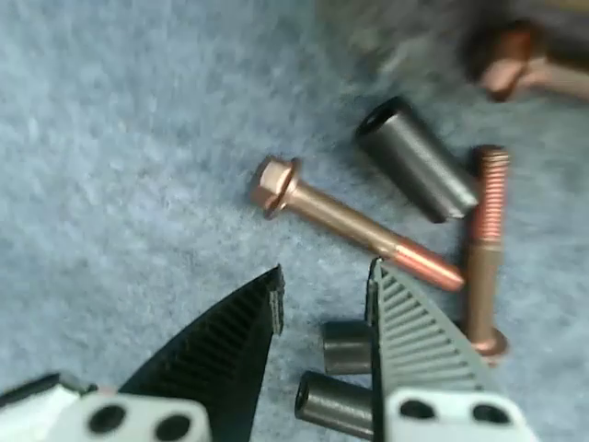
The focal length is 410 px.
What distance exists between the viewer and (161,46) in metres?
0.12

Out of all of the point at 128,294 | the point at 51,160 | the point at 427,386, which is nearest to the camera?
the point at 427,386

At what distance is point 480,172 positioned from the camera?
0.408 ft

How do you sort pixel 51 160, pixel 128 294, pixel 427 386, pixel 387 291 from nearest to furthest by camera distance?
pixel 427 386 < pixel 387 291 < pixel 51 160 < pixel 128 294

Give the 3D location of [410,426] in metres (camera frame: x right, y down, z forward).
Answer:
(0.020, 0.035, 0.071)

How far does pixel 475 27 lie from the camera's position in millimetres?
112

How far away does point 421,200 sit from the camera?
0.12 metres

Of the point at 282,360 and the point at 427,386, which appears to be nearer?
the point at 427,386

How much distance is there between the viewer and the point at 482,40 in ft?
0.36

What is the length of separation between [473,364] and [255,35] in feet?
0.32

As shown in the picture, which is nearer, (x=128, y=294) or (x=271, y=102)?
(x=271, y=102)

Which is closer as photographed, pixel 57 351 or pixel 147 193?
pixel 147 193

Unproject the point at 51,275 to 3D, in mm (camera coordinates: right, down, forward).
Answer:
(-89, 20, 153)

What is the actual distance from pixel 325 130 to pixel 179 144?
45 millimetres

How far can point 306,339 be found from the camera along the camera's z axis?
0.16 meters

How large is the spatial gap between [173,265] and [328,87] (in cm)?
8.1

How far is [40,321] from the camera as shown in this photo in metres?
0.16

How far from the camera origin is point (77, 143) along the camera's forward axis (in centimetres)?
13.1

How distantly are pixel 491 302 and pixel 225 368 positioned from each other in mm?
92

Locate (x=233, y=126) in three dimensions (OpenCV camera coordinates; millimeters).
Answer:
(-19, -29, 126)

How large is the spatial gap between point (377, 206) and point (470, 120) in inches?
1.46

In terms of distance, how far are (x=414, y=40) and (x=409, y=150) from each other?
0.03 m

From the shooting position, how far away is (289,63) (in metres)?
0.12
